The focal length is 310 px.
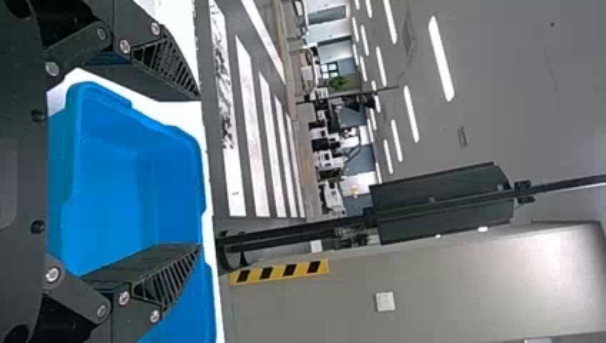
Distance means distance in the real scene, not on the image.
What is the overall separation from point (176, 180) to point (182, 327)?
0.702ft

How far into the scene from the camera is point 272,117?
501.4cm

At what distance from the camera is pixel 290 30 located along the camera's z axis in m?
7.68

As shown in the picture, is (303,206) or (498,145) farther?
(303,206)

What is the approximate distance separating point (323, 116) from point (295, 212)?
3106mm

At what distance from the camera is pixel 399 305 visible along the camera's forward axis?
2243 millimetres

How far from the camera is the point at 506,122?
10.327ft

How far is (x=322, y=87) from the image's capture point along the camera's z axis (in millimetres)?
7809

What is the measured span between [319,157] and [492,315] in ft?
19.74

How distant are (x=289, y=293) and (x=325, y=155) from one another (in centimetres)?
574.7

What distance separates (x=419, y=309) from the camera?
221.9 centimetres

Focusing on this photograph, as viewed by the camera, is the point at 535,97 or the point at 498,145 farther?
the point at 498,145

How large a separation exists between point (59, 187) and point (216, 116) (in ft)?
8.65

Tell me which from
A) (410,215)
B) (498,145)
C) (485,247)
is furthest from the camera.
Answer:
(498,145)

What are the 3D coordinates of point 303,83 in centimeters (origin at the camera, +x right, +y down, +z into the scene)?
(-10.4, -214.2, 768.3)

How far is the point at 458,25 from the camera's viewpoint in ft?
12.49

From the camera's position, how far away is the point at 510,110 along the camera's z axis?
3.04 m

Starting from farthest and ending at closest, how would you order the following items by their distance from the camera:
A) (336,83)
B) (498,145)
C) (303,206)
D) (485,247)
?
(336,83)
(303,206)
(498,145)
(485,247)

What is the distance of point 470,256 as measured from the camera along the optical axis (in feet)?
7.28

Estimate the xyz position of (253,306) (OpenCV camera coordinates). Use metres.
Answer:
(-0.421, 1.062, 2.405)

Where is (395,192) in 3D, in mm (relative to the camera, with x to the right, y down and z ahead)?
(484, 123, 1722)

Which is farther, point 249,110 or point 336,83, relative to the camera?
point 336,83

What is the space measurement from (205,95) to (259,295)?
66.65 inches
